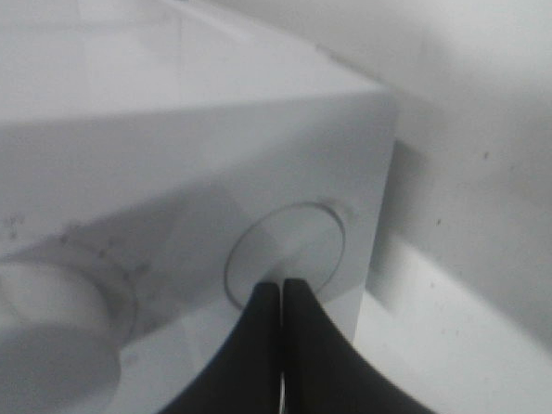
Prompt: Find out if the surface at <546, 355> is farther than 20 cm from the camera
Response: no

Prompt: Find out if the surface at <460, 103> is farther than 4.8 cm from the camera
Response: yes

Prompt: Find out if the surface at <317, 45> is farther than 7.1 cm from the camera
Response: yes

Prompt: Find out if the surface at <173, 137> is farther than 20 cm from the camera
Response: no

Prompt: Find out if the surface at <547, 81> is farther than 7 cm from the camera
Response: yes

